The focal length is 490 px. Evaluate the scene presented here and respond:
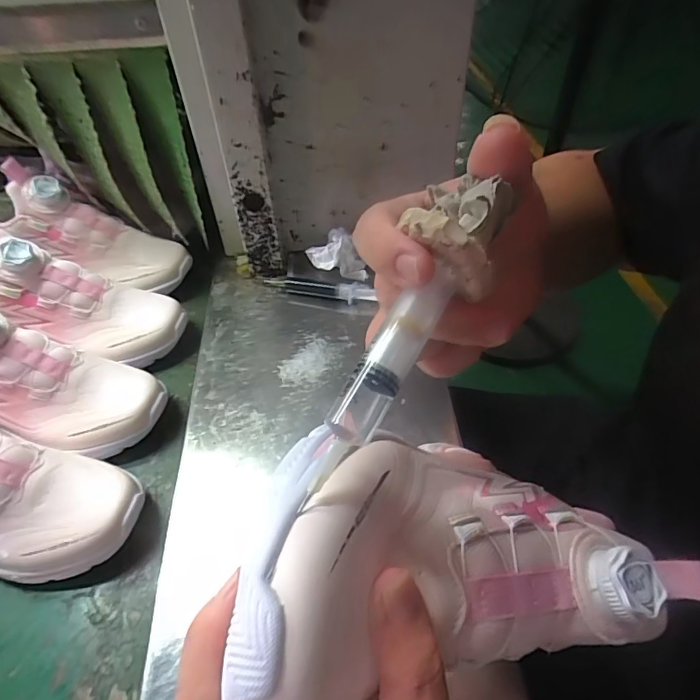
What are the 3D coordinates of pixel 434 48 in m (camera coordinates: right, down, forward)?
(0.076, -0.269, 0.436)

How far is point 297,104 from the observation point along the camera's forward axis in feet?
1.511

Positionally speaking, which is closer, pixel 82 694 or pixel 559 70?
pixel 82 694

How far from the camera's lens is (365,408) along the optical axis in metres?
0.165

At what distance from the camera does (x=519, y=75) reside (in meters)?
0.856

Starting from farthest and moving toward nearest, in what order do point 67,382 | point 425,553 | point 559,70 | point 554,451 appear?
1. point 559,70
2. point 554,451
3. point 67,382
4. point 425,553

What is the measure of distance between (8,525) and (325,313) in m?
0.325

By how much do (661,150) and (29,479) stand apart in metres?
0.513

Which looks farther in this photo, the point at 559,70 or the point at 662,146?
the point at 559,70

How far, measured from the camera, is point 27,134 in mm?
478

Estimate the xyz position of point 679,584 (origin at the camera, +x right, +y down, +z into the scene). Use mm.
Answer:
(144, 102, 213)

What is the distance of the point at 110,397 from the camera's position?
438 millimetres

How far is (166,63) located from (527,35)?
68.6cm

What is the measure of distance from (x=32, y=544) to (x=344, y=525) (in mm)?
316

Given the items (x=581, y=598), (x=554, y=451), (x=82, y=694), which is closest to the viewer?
(x=581, y=598)

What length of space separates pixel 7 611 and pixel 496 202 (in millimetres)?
437

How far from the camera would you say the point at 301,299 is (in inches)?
21.08

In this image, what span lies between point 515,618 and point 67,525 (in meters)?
0.320

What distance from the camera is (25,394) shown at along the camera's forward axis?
0.415 meters

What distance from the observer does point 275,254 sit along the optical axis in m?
0.539

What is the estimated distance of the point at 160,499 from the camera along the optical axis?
1.369ft

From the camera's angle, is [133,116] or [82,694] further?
[133,116]

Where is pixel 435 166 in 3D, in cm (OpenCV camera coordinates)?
(9.1, -19.5, 51.9)
